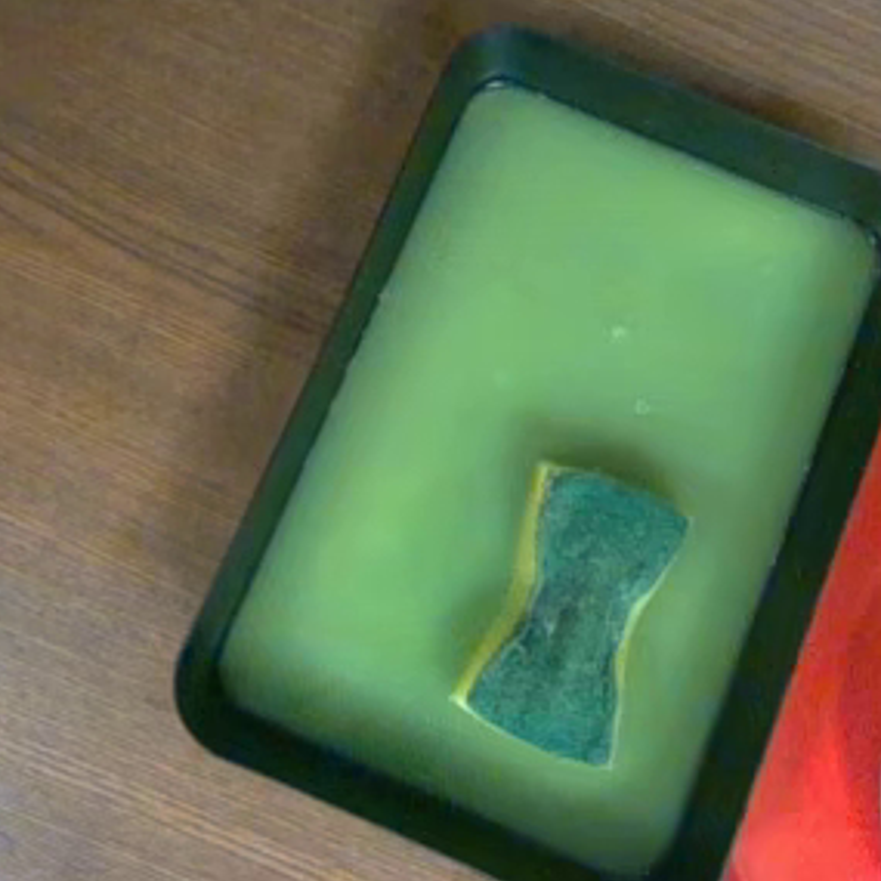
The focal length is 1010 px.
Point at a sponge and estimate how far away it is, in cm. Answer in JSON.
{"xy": [598, 533], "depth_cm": 35.0}
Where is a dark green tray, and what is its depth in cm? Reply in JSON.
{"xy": [508, 54], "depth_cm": 37.7}
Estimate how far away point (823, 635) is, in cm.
36.3
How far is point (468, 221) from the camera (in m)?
0.386
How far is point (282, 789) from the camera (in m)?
0.353
